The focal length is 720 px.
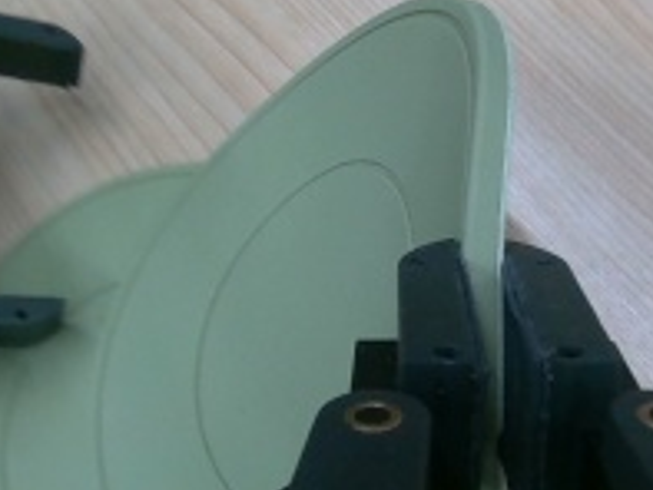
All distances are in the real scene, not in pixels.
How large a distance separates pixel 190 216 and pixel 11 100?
0.391 ft

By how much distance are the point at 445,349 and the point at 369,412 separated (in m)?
0.01

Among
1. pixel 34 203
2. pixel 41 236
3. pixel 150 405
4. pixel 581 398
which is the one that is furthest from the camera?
pixel 34 203

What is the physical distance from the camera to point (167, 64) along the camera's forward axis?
270 millimetres

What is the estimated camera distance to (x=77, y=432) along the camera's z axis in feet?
0.70

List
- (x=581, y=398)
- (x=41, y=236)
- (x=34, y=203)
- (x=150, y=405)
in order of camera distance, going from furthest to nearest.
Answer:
(x=34, y=203) > (x=41, y=236) > (x=150, y=405) > (x=581, y=398)

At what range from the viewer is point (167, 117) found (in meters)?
0.26

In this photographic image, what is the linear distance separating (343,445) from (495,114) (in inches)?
2.85

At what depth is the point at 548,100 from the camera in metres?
0.21

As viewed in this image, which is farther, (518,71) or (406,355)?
(518,71)

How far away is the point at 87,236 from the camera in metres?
0.24

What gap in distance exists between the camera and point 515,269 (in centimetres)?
9.9

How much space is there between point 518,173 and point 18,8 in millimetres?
227

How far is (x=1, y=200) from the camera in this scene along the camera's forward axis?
0.901 feet

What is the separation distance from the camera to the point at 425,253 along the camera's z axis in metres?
0.11

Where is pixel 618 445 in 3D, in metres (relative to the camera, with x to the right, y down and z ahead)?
(0.028, 0.019, 0.065)

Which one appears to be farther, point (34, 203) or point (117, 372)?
point (34, 203)

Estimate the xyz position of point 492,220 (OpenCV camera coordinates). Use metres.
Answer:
(0.025, -0.004, 0.107)

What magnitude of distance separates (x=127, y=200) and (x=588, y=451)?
193 mm

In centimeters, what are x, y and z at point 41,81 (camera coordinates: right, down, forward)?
(-9.7, -5.7, 26.2)

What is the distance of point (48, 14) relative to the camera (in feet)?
1.00

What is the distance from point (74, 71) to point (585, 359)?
228 millimetres

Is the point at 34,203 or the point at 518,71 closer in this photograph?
the point at 518,71
